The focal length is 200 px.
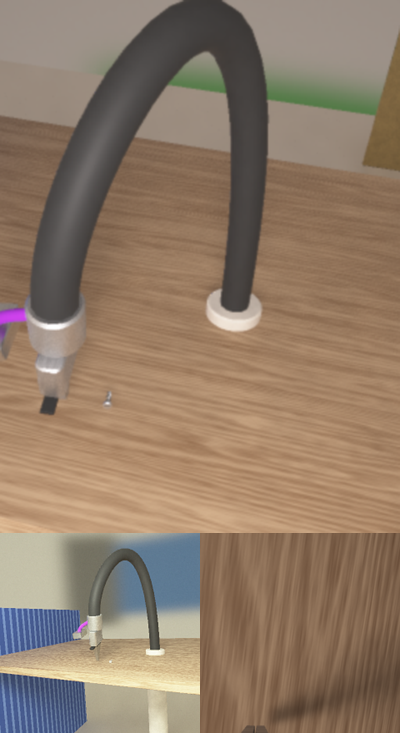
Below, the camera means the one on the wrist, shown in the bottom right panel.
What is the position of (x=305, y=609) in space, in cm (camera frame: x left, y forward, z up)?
(-0.3, 12.2, 1.4)

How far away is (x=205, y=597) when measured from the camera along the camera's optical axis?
0.328ft

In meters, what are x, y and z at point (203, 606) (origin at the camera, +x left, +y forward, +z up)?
(0.052, 0.100, 0.014)

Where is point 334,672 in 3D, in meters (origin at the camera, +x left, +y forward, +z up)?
(-0.022, 0.133, -0.025)

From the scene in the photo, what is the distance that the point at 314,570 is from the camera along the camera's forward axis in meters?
0.121

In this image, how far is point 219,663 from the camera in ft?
0.347

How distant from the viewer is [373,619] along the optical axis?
140 millimetres

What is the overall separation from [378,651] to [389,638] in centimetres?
1.2

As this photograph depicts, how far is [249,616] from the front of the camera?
11.0 centimetres

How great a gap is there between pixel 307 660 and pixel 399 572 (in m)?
0.085

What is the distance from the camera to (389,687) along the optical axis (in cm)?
15.0

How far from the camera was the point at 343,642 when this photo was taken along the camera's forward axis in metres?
0.133

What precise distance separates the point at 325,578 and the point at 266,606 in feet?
0.134

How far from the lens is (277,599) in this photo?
0.376ft

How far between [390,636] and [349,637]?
32mm

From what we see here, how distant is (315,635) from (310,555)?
4.8 centimetres

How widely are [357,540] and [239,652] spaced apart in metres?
0.100

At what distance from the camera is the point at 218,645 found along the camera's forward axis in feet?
0.343
